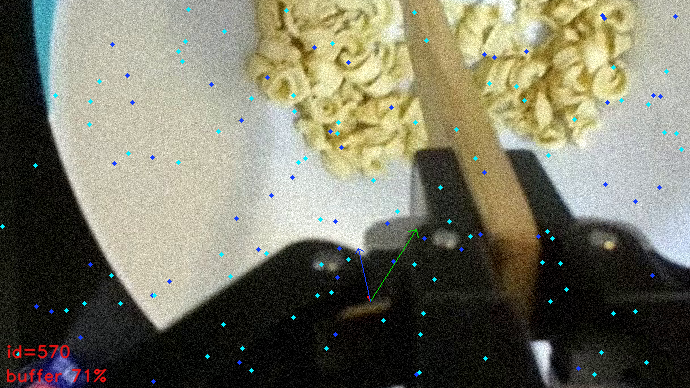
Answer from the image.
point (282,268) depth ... 0.118 m
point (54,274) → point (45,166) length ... 0.073 m
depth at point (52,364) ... 0.526 m
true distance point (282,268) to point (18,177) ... 0.411 m
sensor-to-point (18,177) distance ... 0.486 m
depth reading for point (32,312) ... 0.527 m
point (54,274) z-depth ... 0.514 m
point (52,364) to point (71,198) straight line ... 0.111 m
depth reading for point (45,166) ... 0.482 m
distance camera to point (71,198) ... 0.491 m
